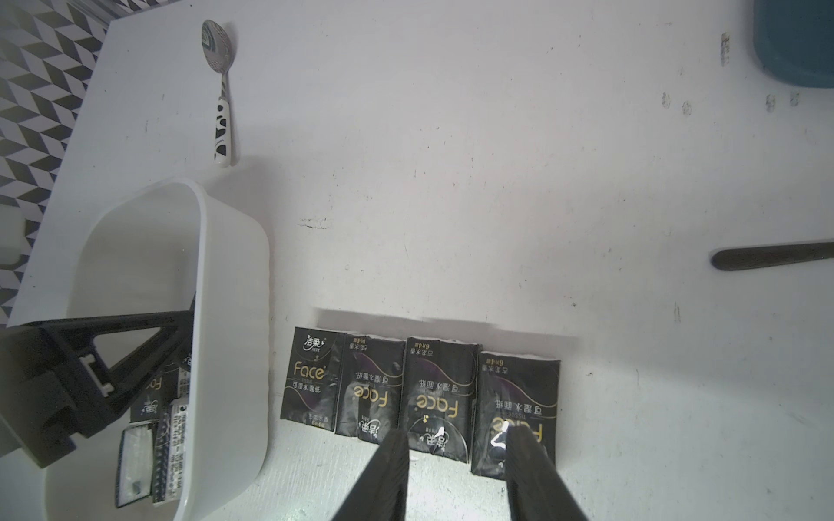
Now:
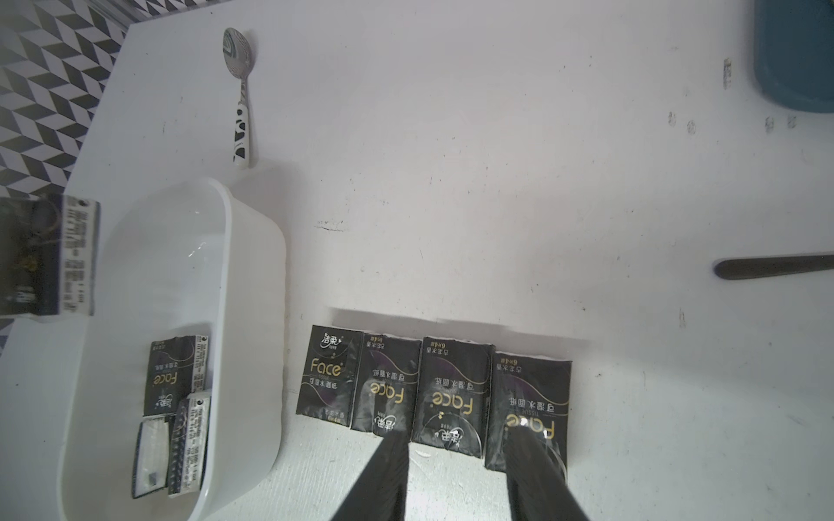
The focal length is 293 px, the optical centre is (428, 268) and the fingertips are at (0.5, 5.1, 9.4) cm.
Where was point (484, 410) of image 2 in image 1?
[470, 412]
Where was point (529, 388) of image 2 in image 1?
[516, 390]
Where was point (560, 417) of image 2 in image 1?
[547, 420]
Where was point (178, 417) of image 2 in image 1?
[161, 423]
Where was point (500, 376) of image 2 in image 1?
[486, 378]
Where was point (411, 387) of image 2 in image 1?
[395, 390]
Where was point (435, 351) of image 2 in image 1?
[419, 352]
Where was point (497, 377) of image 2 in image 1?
[483, 378]
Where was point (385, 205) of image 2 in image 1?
[369, 200]
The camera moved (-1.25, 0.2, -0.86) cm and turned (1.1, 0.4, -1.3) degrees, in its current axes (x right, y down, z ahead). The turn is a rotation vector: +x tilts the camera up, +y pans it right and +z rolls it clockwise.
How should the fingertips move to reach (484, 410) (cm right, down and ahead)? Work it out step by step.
Same point in image 1: (470, 412)
Lens distortion: small
With the camera's turn undone = (470, 412) rotated by (-1.1, -0.4, 1.3) degrees = (465, 420)
Shift in x = 465 - 484 = -19 px
Pixels from centre = 465 - 428 = 37 px
Depth = (focal length · move right - pixels from centre · move ahead) / shift = (293 · (-1.25) - 37 · (-0.86)) / (-19) = (-366.25 - (-31.82)) / (-19) = -334.43 / (-19) = 17.6 cm
Right of the camera ≈ 3.3 cm
Down from the camera ≈ 7.9 cm
Offset = (right, down, depth) - fingertips = (3.3, 7.9, 17.6) - (0.5, 5.1, 9.4) = (2.8, 2.8, 8.2) cm
Would the fingertips close on that exact spot? no
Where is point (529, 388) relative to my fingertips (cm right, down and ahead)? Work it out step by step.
Same point in image 1: (516, 390)
Lens distortion: small
With the camera's turn undone = (516, 390) rotated by (-1.1, -0.4, 1.3) degrees = (512, 398)
Shift in x = 512 - 529 = -17 px
Pixels from centre = 512 - 428 = 84 px
Depth = (focal length · move right - pixels from centre · move ahead) / shift = (293 · (-1.25) - 84 · (-0.86)) / (-17) = (-366.25 - (-72.24)) / (-17) = -294.01 / (-17) = 17.3 cm
Right of the camera ≈ 5.9 cm
Down from the camera ≈ 6.6 cm
Offset = (right, down, depth) - fingertips = (5.9, 6.6, 17.3) - (0.5, 5.1, 9.4) = (5.4, 1.5, 7.9) cm
Would the fingertips close on that exact spot? no
